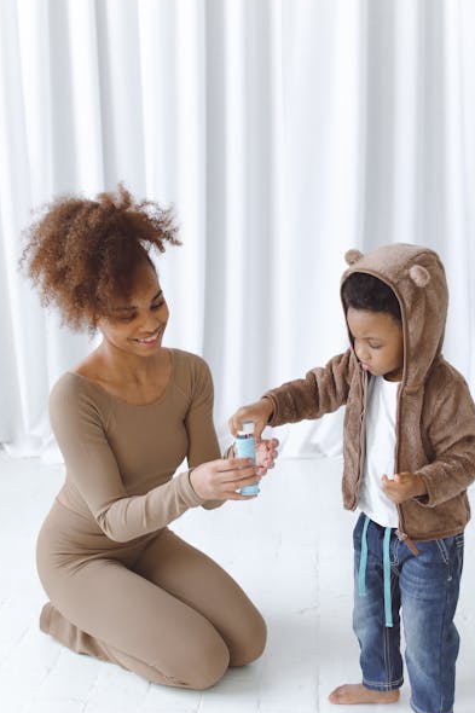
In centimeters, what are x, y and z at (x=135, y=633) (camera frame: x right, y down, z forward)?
(-21, 58, 201)

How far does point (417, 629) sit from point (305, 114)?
233 cm

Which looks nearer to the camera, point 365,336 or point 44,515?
point 365,336

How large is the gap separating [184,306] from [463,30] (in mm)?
1437

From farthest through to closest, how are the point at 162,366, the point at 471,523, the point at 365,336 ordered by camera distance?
the point at 471,523, the point at 162,366, the point at 365,336

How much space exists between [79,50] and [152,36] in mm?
276

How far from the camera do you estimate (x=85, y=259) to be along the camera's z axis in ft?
6.22

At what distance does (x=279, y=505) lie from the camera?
3136 mm

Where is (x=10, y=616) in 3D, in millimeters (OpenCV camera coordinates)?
(-565, 647, 2370)

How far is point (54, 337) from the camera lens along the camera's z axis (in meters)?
3.72

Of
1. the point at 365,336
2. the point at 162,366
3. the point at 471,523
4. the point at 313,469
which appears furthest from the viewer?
the point at 313,469

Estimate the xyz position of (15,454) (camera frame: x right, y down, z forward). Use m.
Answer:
(-0.88, 0.39, 3.79)

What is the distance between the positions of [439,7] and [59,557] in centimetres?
256

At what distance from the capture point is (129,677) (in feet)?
6.76

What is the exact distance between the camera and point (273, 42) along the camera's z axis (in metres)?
3.63

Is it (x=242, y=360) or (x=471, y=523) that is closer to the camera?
(x=471, y=523)

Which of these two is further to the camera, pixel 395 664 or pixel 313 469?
pixel 313 469

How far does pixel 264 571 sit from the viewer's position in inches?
103

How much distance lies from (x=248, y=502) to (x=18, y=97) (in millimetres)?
1764

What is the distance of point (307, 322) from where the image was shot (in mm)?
3781

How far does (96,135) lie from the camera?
3.60m

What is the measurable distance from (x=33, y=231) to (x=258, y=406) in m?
0.60

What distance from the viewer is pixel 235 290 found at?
3.73m
